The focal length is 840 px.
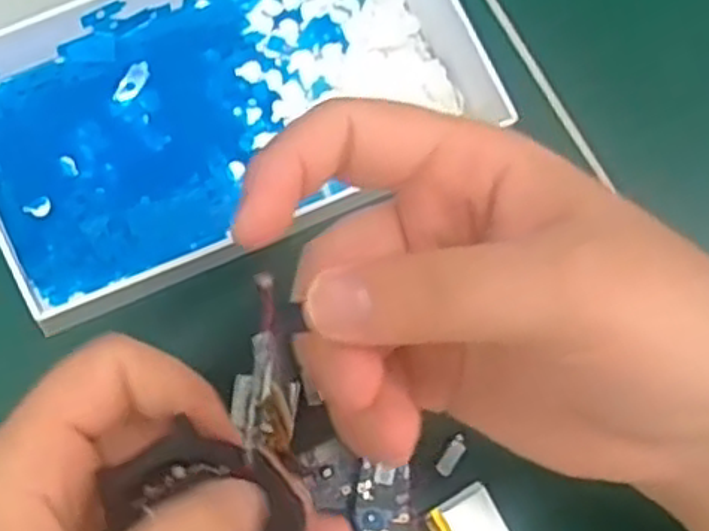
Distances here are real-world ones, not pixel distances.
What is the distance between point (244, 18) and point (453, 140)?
0.464ft

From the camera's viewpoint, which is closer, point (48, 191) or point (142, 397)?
point (142, 397)

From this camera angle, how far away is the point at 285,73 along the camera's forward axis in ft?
1.03

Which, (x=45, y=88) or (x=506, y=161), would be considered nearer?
(x=506, y=161)

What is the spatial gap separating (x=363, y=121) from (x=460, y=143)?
2.3 cm

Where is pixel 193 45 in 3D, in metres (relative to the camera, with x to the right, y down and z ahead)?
(-0.060, -0.080, 0.310)

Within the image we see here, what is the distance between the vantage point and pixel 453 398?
0.23 m

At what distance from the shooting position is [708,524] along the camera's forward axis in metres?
0.24

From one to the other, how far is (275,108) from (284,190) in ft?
0.41

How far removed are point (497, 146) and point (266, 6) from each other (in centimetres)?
14.7

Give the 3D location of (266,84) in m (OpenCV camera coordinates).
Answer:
(-0.033, -0.065, 0.312)

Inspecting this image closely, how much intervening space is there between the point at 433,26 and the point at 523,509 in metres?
0.17

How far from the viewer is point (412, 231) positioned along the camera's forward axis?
0.22 meters

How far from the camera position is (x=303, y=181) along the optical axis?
19.6 cm

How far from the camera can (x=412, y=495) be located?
278 millimetres

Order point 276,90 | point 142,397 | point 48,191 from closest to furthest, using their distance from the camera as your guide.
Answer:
point 142,397 < point 48,191 < point 276,90

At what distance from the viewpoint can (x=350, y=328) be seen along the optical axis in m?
0.18

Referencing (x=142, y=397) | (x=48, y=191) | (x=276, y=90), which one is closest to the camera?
(x=142, y=397)

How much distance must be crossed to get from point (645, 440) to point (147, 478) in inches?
4.59

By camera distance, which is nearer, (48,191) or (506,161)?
(506,161)

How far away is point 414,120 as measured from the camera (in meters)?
0.21

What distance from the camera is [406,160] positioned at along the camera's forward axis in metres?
0.21

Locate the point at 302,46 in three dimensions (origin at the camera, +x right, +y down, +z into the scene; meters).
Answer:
(-0.021, -0.079, 0.316)
